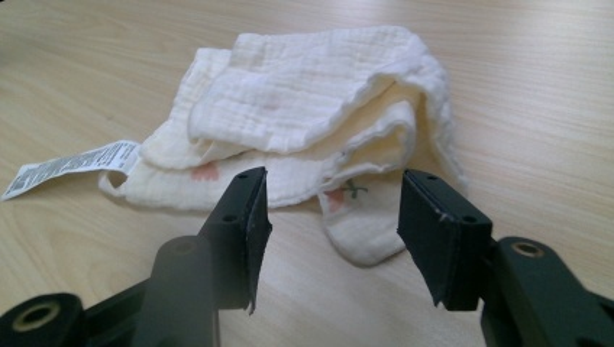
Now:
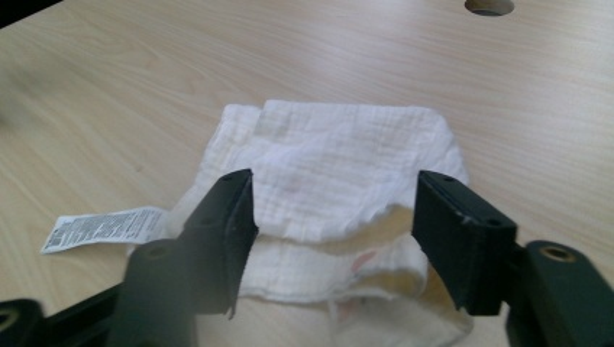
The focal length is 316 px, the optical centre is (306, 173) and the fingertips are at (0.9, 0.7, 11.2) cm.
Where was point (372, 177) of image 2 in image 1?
[352, 89]
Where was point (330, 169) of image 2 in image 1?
[310, 85]
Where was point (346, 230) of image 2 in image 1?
[331, 123]
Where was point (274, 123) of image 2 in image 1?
[249, 52]
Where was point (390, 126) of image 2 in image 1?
[365, 43]
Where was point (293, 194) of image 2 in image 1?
[273, 111]
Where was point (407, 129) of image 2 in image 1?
[382, 44]
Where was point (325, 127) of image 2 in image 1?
[300, 52]
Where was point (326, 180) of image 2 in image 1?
[306, 95]
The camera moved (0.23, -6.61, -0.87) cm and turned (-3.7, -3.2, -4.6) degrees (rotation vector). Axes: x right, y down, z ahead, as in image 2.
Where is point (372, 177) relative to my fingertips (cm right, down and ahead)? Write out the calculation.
Same point in image 1: (352, 89)
Lens distortion: small
With the camera's turn undone = (352, 89) rotated by (3.7, 3.2, 4.6) degrees = (379, 71)
Shift in y = 71 − 177 = -106 px
Pixels from centre = 71 − 173 = -102 px
Depth = (focal length × move down − pixels from centre × move ahead) ÷ shift = (316 × (-6.61) − (-102) × (-0.87)) ÷ (-106) = (-2088.76 − 88.74) ÷ (-106) = -2177.5 ÷ (-106) = 20.5 cm
Right of the camera = (x − centre x) × depth ÷ focal length = (372 − 306) × 20.5 ÷ 316 = 4.3 cm
Down from the camera = (y − centre y) × depth ÷ focal length = (177 − 173) × 20.5 ÷ 316 = 0.3 cm
Offset = (right, down, depth) − fingertips = (4.3, 0.3, 20.5) − (0.9, 0.7, 11.2) = (3.4, -0.4, 9.3) cm
Between the fingers? no
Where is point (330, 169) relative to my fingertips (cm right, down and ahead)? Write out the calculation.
Same point in image 1: (310, 85)
Lens distortion: small
With the camera's turn undone = (310, 85) rotated by (3.7, 3.2, 4.6) degrees = (336, 64)
Shift in y = 64 − 169 = -105 px
Pixels from centre = 64 − 173 = -109 px
Depth = (focal length × move down − pixels from centre × move ahead) ÷ shift = (316 × (-6.61) − (-109) × (-0.87)) ÷ (-105) = (-2088.76 − 94.83) ÷ (-105) = -2183.59 ÷ (-105) = 20.8 cm
Right of the camera = (x − centre x) × depth ÷ focal length = (330 − 306) × 20.8 ÷ 316 = 1.6 cm
Down from the camera = (y − centre y) × depth ÷ focal length = (169 − 173) × 20.8 ÷ 316 = -0.3 cm
Offset = (right, down, depth) − fingertips = (1.6, -0.3, 20.8) − (0.9, 0.7, 11.2) = (0.7, -1.0, 9.6) cm
Between the fingers? no
